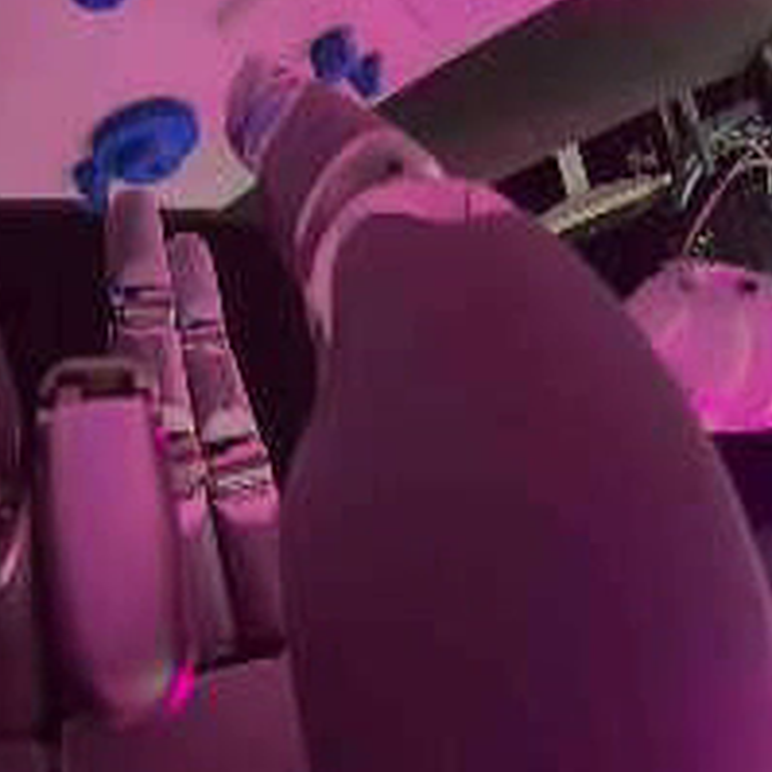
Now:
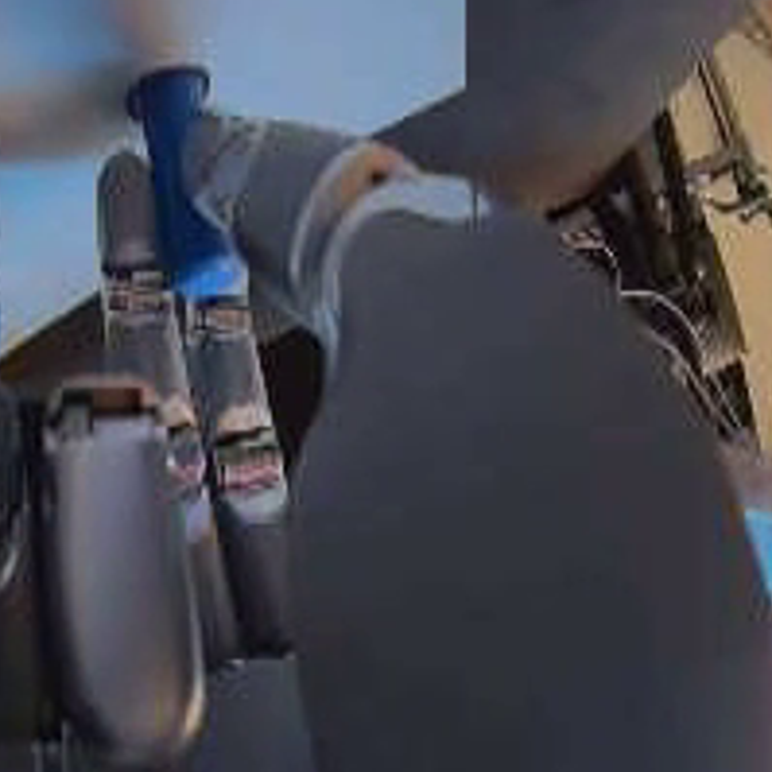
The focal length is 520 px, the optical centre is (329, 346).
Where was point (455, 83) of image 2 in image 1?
out of view
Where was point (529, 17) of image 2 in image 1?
out of view
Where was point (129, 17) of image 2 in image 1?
out of view
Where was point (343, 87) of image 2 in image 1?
out of view
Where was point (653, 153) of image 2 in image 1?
out of view
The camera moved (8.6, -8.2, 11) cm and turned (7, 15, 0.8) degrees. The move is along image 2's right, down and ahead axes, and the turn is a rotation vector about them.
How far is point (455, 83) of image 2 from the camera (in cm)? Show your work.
In image 1: out of view, so can't triangulate
Estimated depth ~ 20.7 cm
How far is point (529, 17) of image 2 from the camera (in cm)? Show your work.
In image 1: out of view, so can't triangulate
Estimated depth ~ 17.8 cm
